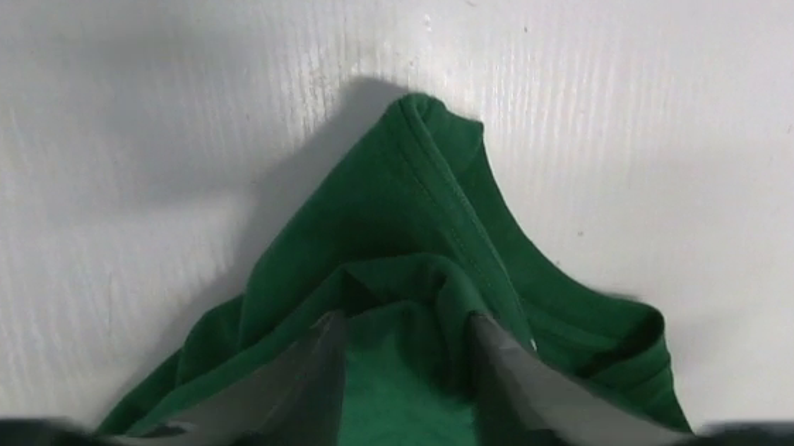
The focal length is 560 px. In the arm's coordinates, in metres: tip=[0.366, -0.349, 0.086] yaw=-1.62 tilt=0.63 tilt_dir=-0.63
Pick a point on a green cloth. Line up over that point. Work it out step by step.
Green cloth: pixel (406, 243)
Spot straight below the gripper: (368, 278)
Error right in the image: about 0.017 m
Error up in the image: about 0.007 m
Image right, in the arm's axes = (cos(yaw), sin(yaw)) = (cos(-1.62), sin(-1.62)) = (-0.049, -0.999)
Image up, in the arm's axes = (-sin(yaw), cos(yaw)) = (0.999, -0.049)
Move = error right * image right + error up * image up = 0.017 * (-0.049, -0.999) + 0.007 * (0.999, -0.049) = (0.006, -0.017) m
Target = tip + move = (0.366, -0.349) + (0.006, -0.017) = (0.372, -0.366) m
Distance to move = sqrt(0.006^2 + (-0.017)^2) = 0.018 m
Lined up before moving (within 0.02 m)? 0.018 < 0.02, so yes
